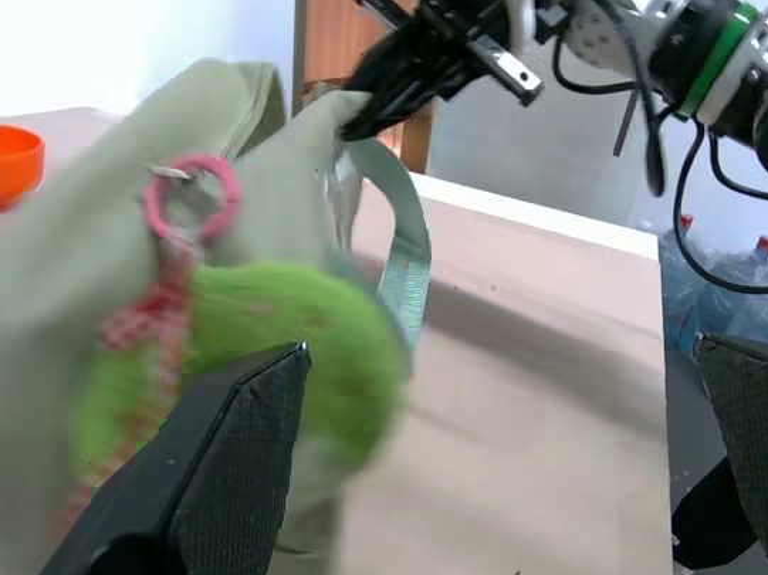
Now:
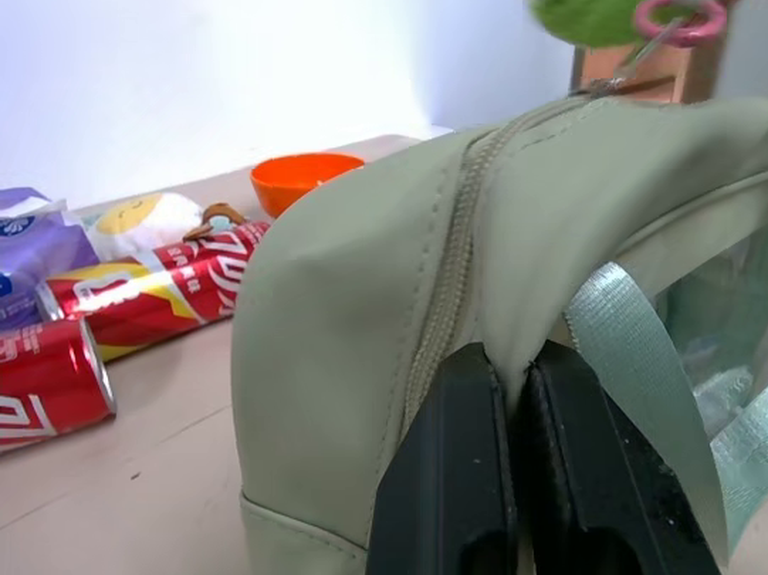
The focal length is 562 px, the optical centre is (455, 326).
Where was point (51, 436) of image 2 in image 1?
out of view
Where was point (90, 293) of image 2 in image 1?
out of view
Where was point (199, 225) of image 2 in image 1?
out of view
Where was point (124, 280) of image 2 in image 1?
out of view
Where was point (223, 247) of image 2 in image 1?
out of view
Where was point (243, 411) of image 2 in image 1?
out of view
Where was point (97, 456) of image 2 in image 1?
out of view
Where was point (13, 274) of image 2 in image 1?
out of view
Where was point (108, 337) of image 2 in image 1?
out of view
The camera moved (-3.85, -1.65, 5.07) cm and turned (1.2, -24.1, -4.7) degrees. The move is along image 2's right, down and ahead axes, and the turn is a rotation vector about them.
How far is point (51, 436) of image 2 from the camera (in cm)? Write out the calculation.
In image 1: out of view, so can't triangulate
Depth ≈ 26.9 cm
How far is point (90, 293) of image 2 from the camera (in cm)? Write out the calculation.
In image 1: out of view, so can't triangulate
Depth ≈ 31.4 cm
